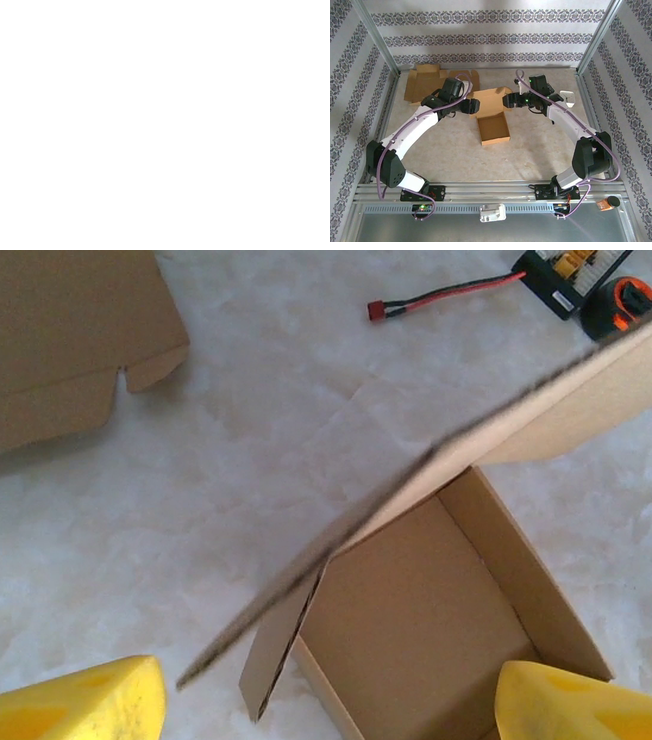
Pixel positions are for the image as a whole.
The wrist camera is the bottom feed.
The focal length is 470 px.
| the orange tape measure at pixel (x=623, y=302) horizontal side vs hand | Right. |
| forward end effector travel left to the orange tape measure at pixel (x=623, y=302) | 34.6 cm. |
